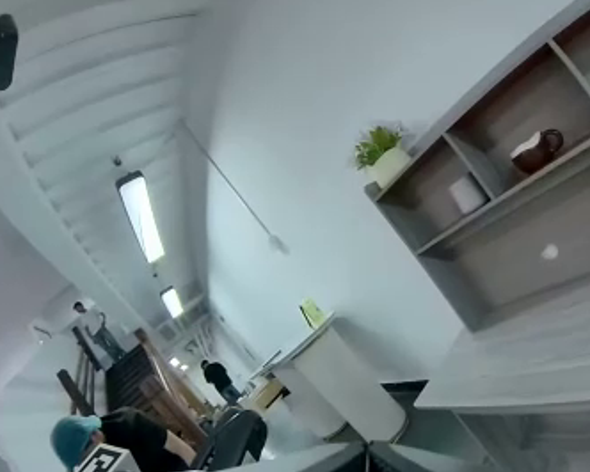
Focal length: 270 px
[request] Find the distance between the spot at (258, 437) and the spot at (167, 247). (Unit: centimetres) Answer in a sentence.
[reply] The distance separating the spot at (258, 437) and the spot at (167, 247) is roughly 365.5cm.
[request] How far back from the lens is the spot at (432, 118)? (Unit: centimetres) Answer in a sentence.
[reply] Relative to the camera, the spot at (432, 118) sits at a depth of 72.6cm.
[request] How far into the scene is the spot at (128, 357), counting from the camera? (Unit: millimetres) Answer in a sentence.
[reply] In this image, the depth of the spot at (128, 357) is roughly 3612mm.
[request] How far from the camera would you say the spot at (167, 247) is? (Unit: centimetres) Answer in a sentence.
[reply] Measured from the camera, the spot at (167, 247) is 356.5cm away.
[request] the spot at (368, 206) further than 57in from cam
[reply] Nope
